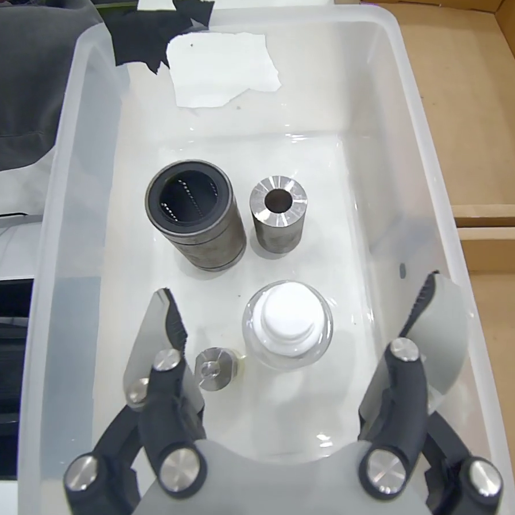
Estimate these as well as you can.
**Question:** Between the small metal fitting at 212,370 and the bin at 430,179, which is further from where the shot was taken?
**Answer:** the small metal fitting

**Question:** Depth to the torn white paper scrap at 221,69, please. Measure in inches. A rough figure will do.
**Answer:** 7 inches

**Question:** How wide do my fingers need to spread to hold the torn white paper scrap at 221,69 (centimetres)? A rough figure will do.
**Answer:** 5 centimetres

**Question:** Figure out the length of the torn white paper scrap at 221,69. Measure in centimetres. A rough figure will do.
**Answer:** 7 centimetres

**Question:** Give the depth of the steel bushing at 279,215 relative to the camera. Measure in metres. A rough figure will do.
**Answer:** 0.18 metres

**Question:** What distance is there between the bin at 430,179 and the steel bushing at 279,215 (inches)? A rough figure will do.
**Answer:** 4 inches

